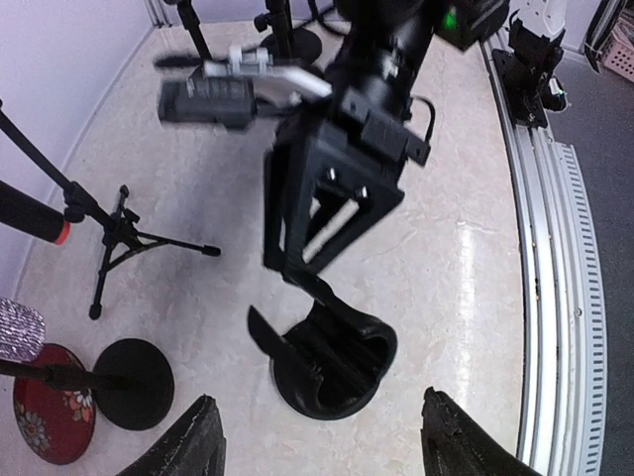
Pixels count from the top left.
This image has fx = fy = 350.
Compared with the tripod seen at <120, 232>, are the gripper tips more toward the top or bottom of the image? bottom
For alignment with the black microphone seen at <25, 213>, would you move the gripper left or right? left
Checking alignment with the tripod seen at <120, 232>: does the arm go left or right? left
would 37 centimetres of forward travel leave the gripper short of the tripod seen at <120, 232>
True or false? false
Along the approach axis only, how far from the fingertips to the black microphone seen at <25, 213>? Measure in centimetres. 16.8 centimetres
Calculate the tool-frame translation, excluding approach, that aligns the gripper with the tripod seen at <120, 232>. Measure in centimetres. left 22.3 centimetres, down 6.2 centimetres
